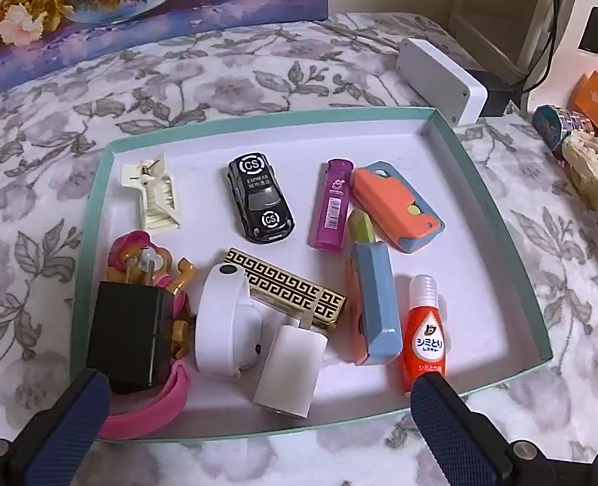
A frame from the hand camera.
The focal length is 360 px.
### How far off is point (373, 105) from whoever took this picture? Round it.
33 centimetres.

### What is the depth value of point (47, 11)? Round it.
33 centimetres.

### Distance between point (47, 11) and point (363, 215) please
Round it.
49 centimetres.

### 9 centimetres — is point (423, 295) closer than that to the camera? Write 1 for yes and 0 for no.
0

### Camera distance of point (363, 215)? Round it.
22 centimetres.

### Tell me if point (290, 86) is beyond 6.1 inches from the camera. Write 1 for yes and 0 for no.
1

